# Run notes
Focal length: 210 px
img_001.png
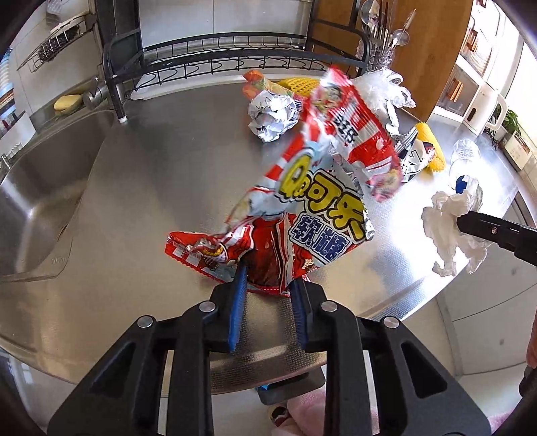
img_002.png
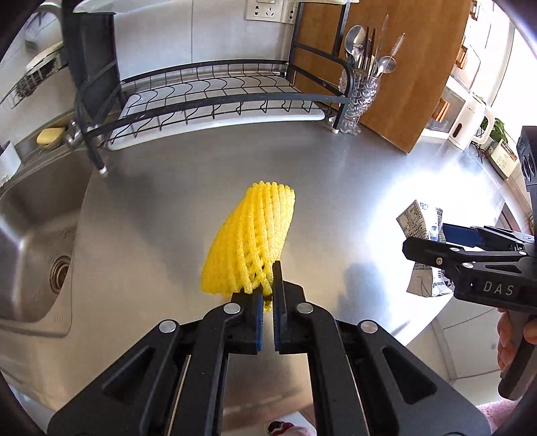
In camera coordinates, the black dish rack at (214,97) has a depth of 22 centimeters.
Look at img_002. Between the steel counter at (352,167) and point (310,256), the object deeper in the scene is the steel counter at (352,167).
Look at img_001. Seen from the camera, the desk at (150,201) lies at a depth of 16 centimeters.
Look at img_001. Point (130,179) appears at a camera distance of 17 centimeters.
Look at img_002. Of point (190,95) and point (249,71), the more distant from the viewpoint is point (249,71).
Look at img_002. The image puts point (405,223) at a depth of 15 centimeters.
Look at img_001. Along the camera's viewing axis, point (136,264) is 13 centimeters out.
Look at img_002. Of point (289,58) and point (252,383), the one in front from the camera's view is point (252,383).
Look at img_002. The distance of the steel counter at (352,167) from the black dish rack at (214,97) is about 22 centimeters.
